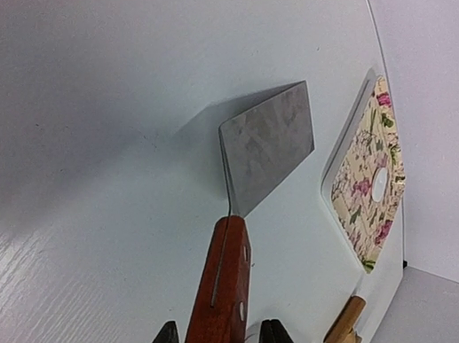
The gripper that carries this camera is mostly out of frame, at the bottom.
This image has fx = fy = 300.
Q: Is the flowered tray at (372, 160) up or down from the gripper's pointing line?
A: down
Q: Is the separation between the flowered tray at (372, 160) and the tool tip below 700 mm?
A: yes
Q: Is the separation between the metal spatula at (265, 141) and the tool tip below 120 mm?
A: no
